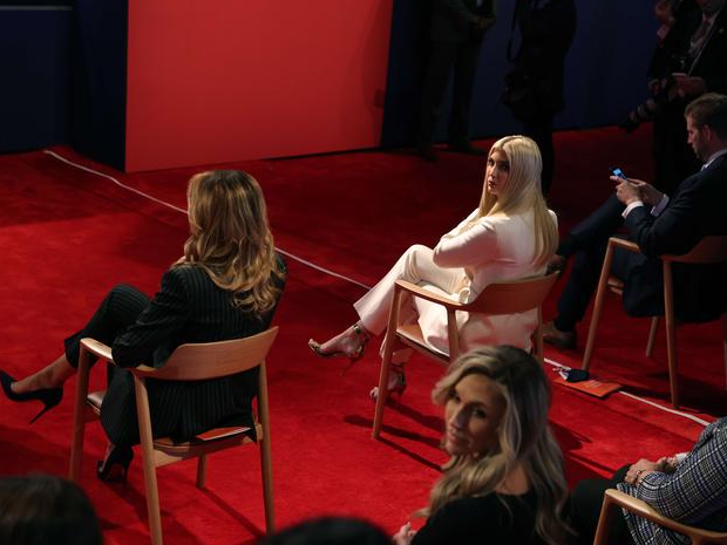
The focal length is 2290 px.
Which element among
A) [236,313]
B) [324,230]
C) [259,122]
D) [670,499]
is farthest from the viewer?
[259,122]

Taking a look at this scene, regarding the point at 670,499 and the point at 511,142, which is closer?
the point at 670,499

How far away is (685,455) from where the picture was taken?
7.00 m

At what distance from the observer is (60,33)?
16.2 metres

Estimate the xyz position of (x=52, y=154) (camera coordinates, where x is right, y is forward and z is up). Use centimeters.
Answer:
(-223, 1642, 85)

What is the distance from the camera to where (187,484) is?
8.28 meters

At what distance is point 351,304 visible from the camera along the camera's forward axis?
12.2m

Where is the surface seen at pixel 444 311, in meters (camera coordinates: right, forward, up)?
(0.32, 9.08, -0.15)

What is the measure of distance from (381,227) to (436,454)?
595 centimetres

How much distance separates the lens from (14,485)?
3.16 m

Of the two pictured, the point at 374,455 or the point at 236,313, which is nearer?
the point at 236,313

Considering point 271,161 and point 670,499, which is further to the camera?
point 271,161

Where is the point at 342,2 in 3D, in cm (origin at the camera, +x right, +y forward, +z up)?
(-16, 1757, 206)

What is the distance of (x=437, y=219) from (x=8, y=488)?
12565 millimetres

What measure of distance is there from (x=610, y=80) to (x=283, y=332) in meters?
12.0

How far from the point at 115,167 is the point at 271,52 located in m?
1.65

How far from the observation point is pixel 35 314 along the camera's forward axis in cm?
1090

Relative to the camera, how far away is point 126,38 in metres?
15.4

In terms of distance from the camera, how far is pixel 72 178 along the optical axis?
1553 cm

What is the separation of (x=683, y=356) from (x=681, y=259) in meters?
1.76

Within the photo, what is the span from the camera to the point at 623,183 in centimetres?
1049

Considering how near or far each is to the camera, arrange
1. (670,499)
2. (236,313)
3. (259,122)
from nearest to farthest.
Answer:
(670,499)
(236,313)
(259,122)

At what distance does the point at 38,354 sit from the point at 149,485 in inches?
125
